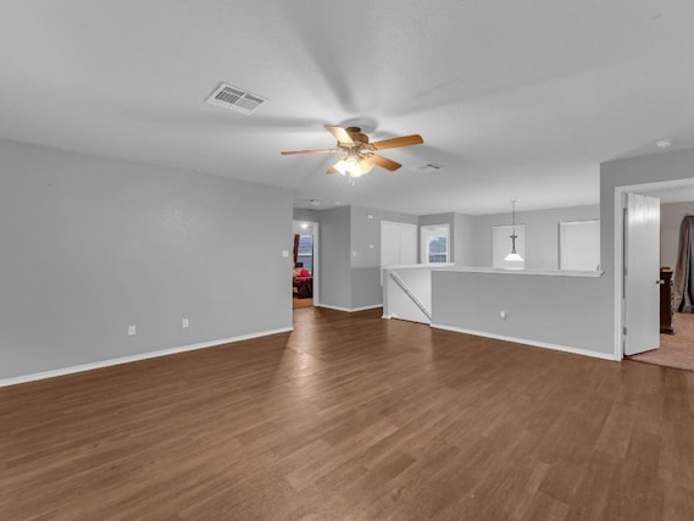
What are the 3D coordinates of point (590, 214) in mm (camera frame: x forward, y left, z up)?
(7517, -5563, 1056)

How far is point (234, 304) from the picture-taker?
16.3 feet

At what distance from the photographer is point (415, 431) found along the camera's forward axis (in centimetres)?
237

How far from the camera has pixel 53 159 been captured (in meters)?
3.63

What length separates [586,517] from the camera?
156 cm

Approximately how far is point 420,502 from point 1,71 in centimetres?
348

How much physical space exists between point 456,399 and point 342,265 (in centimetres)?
492

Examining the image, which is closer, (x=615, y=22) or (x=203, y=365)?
(x=615, y=22)

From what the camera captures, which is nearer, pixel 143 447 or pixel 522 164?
pixel 143 447

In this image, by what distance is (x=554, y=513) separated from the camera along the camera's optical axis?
5.24 ft

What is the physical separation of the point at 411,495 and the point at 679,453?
1777mm

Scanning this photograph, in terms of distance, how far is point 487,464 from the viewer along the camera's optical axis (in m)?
1.99

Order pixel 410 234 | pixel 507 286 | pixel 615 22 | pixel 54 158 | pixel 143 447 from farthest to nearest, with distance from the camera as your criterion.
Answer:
pixel 410 234
pixel 507 286
pixel 54 158
pixel 143 447
pixel 615 22

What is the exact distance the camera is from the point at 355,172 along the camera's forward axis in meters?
3.10

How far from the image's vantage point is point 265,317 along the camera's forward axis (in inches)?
209

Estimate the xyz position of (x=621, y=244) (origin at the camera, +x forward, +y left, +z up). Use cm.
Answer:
(389, -324, 19)

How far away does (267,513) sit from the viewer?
5.41 ft

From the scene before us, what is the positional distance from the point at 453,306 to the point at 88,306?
494 cm

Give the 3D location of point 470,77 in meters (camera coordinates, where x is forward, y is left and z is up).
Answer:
(2.14, -0.79, 1.17)

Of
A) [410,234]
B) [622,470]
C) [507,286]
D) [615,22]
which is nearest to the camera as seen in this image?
[615,22]

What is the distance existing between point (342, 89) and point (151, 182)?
121 inches

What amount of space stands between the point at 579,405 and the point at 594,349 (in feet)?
5.56

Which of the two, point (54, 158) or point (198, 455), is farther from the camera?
point (54, 158)
